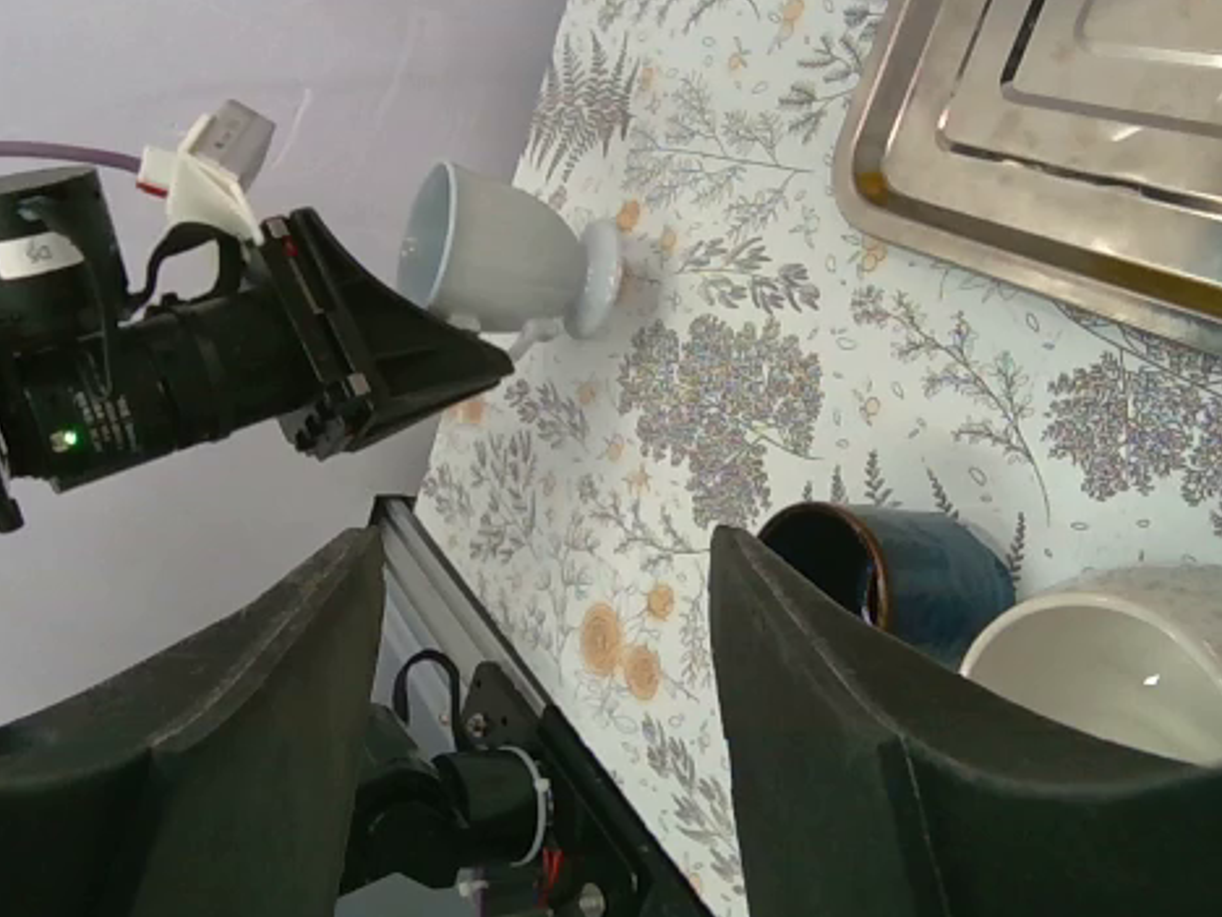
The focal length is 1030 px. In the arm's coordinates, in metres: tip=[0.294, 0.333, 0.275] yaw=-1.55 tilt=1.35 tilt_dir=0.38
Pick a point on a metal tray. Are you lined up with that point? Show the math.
Metal tray: pixel (1118, 113)
Spot straight below the gripper: (1180, 607)
Error right in the image ≈ -0.030 m
Error up in the image ≈ 0.175 m
Image right, in the arm's axes = (cos(yaw), sin(yaw)) = (cos(-1.55), sin(-1.55)) = (0.021, -1.000)
Image up, in the arm's axes = (-sin(yaw), cos(yaw)) = (1.000, 0.021)
Move = error right × image right + error up × image up = -0.030 × (0.021, -1.000) + 0.175 × (1.000, 0.021) = (0.174, 0.034) m
Target = tip + move = (0.294, 0.333) + (0.174, 0.034) = (0.468, 0.367) m
Length of the move = √(0.174² + 0.034²) = 0.177 m
Lined up (within 0.02 m)? 0.177 ≥ 0.02, so no
